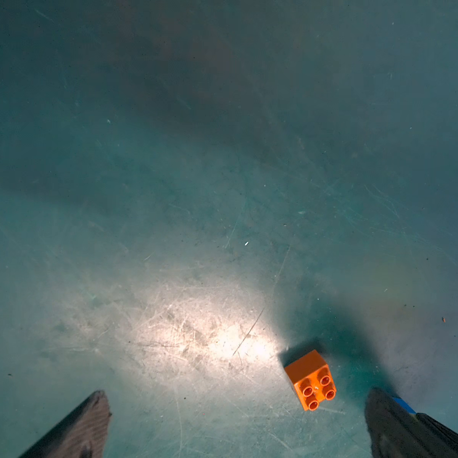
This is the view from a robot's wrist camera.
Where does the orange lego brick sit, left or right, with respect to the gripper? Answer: My answer: right.
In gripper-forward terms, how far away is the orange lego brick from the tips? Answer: 7.6 centimetres more.
